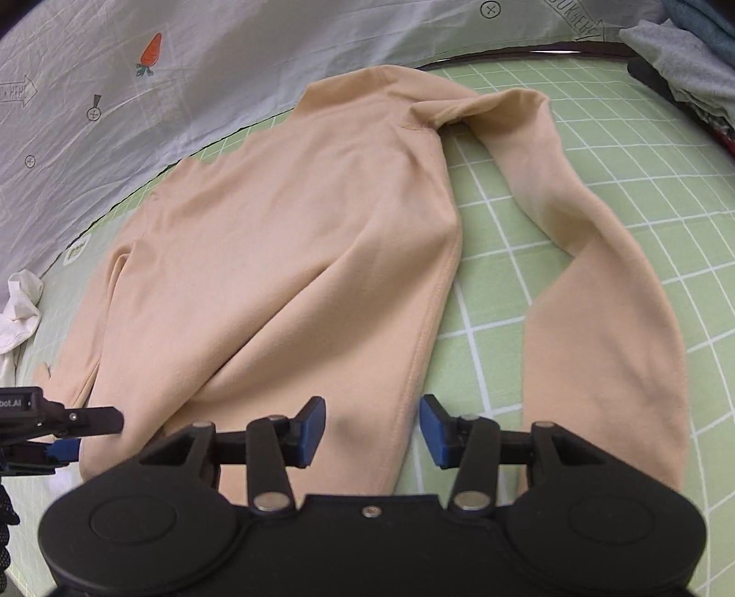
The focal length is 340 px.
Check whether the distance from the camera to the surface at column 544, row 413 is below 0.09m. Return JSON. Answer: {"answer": false}
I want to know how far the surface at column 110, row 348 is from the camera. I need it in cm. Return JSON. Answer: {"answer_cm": 23}
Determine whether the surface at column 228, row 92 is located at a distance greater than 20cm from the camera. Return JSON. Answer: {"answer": true}
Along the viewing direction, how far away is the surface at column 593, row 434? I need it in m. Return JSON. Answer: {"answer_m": 0.13}
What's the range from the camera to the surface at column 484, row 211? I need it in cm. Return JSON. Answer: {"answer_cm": 22}
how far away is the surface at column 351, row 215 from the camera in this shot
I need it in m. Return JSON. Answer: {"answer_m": 0.23}
